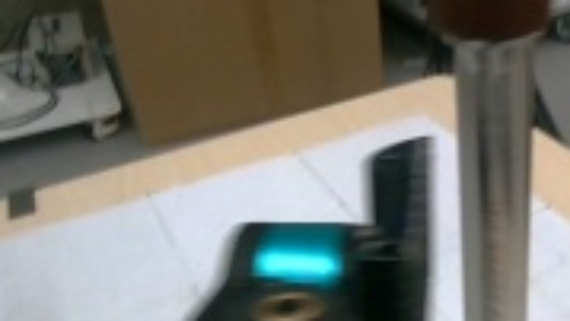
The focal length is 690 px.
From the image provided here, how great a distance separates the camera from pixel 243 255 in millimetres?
88

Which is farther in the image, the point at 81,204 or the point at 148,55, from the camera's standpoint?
the point at 148,55

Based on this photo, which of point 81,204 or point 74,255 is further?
point 81,204

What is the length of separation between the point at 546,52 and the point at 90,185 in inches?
79.00

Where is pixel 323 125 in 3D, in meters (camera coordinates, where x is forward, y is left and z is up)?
(0.686, -0.040, 0.034)

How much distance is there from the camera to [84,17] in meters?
2.602

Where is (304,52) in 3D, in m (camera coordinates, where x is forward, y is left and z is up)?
(2.076, -0.064, 0.318)

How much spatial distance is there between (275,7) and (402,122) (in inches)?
55.40

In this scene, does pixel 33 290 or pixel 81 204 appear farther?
pixel 81 204

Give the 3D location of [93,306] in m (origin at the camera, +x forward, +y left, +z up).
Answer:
(0.491, 0.121, -0.097)

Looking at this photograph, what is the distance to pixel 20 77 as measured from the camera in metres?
2.309

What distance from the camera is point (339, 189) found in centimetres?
56.6

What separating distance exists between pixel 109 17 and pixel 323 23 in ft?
1.858

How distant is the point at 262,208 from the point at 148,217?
8.9cm

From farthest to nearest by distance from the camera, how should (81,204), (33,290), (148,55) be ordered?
(148,55) → (81,204) → (33,290)

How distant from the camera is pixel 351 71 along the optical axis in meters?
2.144

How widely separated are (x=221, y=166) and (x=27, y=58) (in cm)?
190.5

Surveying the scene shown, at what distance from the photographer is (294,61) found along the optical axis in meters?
2.083

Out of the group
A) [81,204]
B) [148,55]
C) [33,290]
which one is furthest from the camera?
[148,55]

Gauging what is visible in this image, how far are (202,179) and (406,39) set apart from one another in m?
2.040

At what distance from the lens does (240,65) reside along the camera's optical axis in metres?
2.050

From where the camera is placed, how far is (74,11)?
2.603 metres

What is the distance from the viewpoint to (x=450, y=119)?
0.657 m
